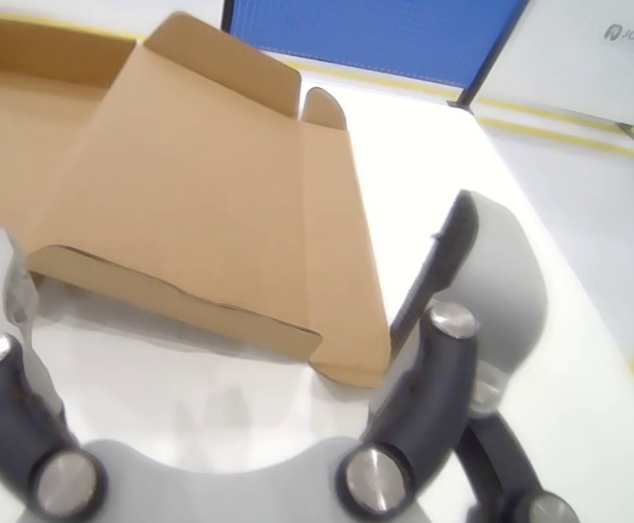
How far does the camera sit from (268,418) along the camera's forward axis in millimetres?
275

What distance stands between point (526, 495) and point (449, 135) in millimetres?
558

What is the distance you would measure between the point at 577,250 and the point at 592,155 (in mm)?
1038

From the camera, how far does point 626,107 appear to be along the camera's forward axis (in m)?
2.846

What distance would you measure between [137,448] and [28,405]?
0.650ft

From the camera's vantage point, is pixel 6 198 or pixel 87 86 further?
pixel 87 86

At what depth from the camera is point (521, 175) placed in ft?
7.693

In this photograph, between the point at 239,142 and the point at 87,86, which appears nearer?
the point at 239,142

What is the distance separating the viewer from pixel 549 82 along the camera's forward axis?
263.1cm

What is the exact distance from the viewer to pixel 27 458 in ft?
0.200

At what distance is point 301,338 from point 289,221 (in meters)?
0.138

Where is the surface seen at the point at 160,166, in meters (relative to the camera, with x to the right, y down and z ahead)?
(-0.128, -0.077, 0.313)

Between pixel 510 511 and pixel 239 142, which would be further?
pixel 239 142

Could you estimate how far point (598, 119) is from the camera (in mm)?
2917

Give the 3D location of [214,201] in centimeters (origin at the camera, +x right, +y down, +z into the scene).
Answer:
(-8.5, -4.9, 32.9)

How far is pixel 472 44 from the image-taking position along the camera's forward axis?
2359 mm

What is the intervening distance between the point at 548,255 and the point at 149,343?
16.12 inches

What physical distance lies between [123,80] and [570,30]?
282.5 cm

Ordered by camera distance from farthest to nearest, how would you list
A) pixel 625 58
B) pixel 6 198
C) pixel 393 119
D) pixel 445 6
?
1. pixel 625 58
2. pixel 445 6
3. pixel 393 119
4. pixel 6 198

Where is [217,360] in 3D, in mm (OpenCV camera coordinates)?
(-69, 69, 285)

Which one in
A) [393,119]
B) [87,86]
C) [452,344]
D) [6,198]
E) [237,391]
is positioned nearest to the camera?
[452,344]

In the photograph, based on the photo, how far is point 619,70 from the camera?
8.591 ft

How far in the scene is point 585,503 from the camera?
312mm
